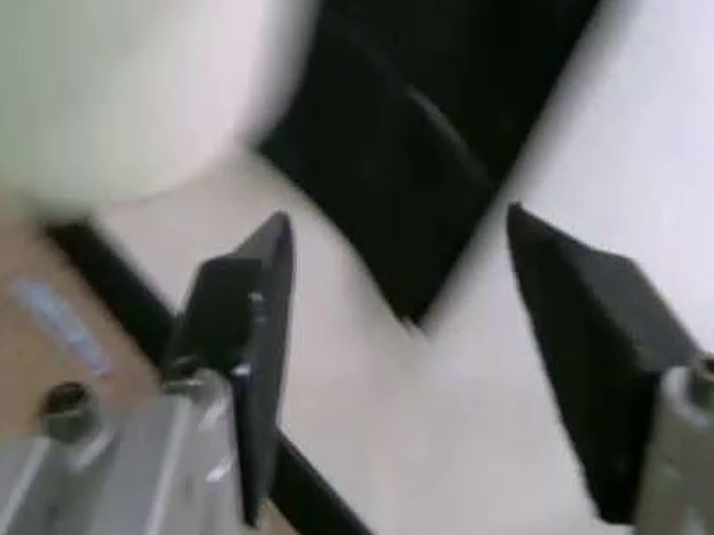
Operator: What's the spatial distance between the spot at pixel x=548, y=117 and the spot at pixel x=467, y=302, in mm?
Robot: roughly 130mm
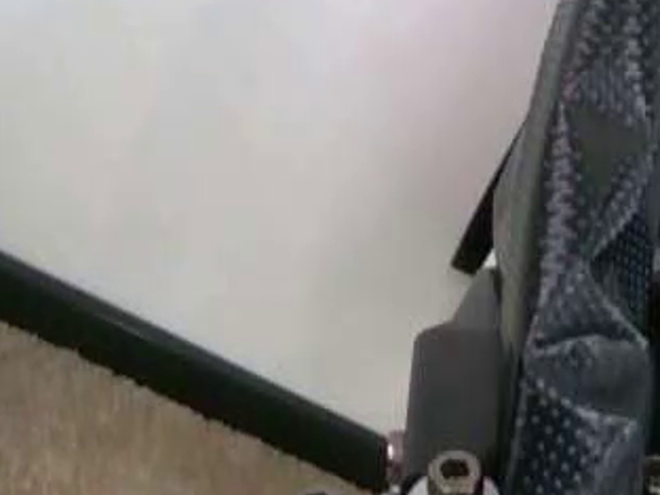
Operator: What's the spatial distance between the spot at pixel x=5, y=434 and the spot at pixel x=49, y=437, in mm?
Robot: roughly 27mm
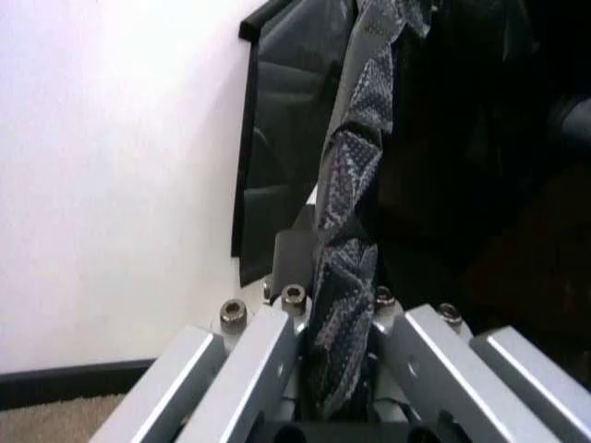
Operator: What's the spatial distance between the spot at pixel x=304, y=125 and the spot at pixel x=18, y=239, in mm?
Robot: roughly 388mm
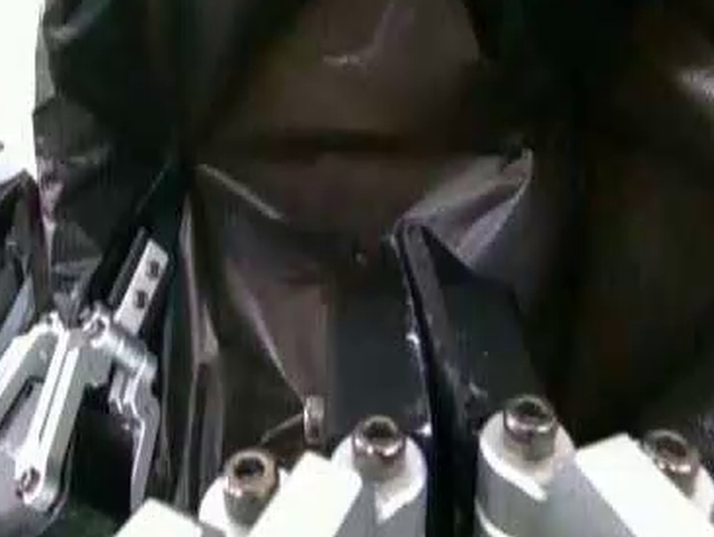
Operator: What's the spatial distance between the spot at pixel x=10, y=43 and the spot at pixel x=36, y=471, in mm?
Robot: roughly 618mm
